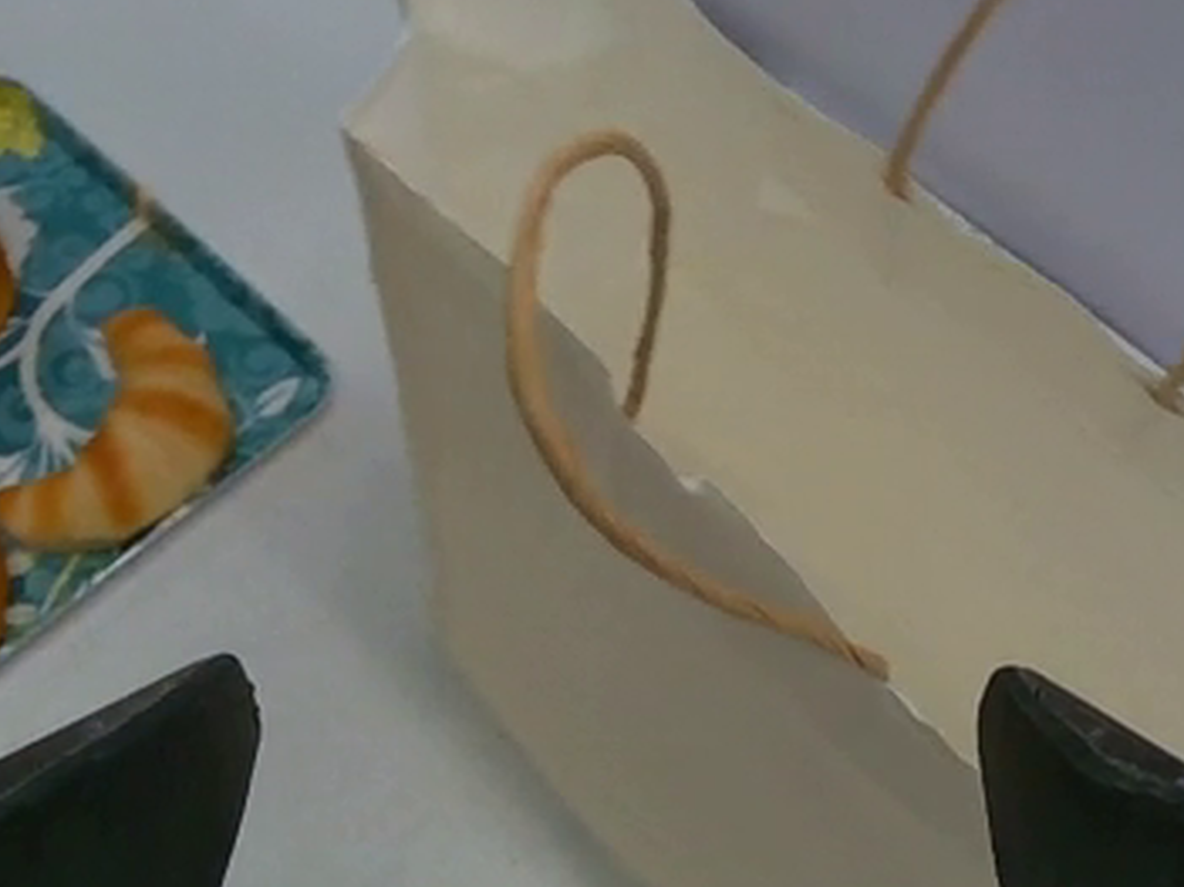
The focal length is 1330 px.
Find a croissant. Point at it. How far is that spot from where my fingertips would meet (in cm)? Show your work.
Where the fingertips would meet: at (612, 693), depth ≈ 14.9 cm
Croissant: at (163, 440), depth ≈ 54.3 cm
Ahead = object depth - fingertip depth = 54.3 - 14.9 = 39.4 cm
Right of the fingertips ≈ -20.2 cm
Down from the fingertips ≈ -6.0 cm
Straight-line distance = sqrt(ahead^2 + right^2 + down^2) = sqrt(39.4^2 + (-20.2)^2 + (-6.0)^2) = 44.7 cm
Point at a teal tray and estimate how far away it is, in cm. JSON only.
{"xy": [96, 254], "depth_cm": 62.4}
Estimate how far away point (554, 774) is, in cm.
51.7
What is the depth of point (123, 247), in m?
0.627
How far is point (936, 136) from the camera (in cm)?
67.5
